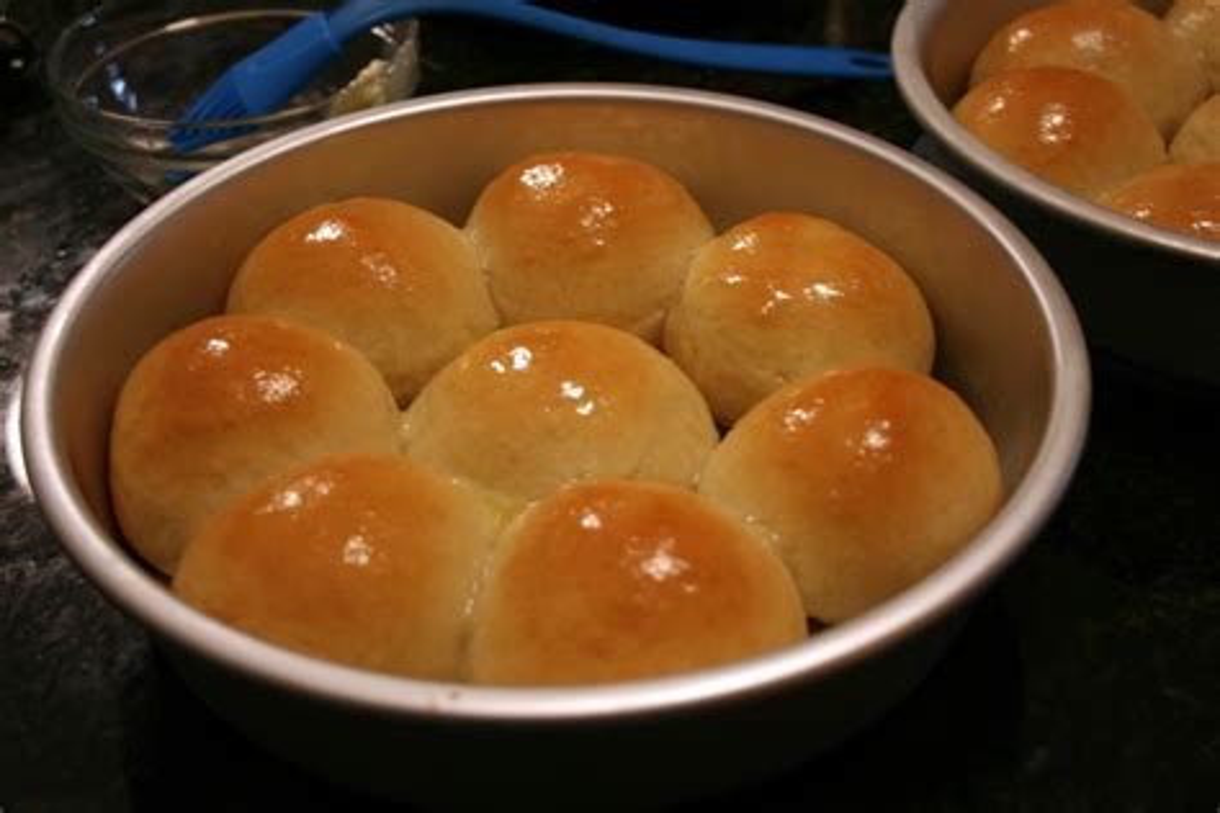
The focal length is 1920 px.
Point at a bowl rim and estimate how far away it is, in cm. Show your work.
Position in the image: (562, 701)
Endpoints: (37, 492), (1079, 438)
Apparent span = √((1079 - 37)² + (492 - 438)²) = 1043 px
Real span ≈ 21.5 cm
Distance from the camera = focal length × real span / apparent span = 1920 × 21.5 / 1043 = 39.6 cm
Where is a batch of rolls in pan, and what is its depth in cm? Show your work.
Position in the image: (552, 430)
Endpoints: (111, 446), (976, 423)
Apparent span = √((976 - 111)² + (446 - 423)²) = 865 px
Real span ≈ 21.1 cm
Distance from the camera = focal length × real span / apparent span = 1920 × 21.1 / 865 = 46.8 cm
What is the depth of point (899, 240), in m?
0.539
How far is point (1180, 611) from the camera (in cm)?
50.2
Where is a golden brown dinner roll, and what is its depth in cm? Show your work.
Position in the image: (629, 590)
Endpoints: (480, 603), (788, 577)
Apparent span = √((788 - 480)² + (603 - 577)²) = 309 px
Real span ≈ 6.8 cm
Distance from the camera = focal length × real span / apparent span = 1920 × 6.8 / 309 = 42.3 cm
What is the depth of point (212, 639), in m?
0.389
